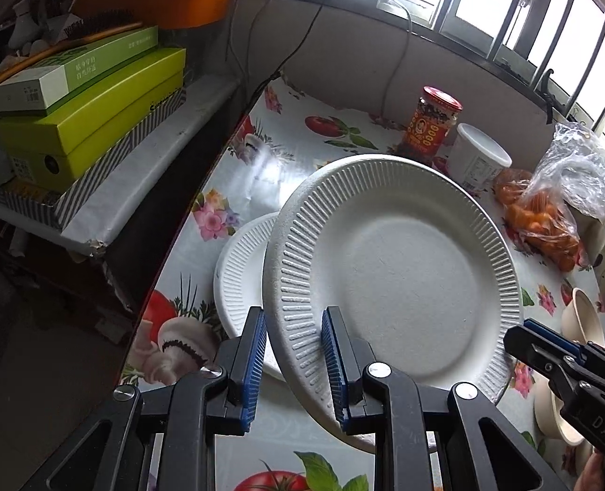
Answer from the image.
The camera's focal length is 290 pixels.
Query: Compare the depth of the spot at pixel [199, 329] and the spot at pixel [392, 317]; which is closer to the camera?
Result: The spot at pixel [392, 317].
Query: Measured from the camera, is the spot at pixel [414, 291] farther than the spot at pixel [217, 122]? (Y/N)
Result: N.
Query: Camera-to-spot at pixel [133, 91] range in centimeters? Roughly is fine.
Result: 28 cm.
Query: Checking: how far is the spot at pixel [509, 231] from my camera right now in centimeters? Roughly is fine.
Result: 42 cm.
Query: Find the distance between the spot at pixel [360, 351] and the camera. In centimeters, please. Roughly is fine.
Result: 9 cm.
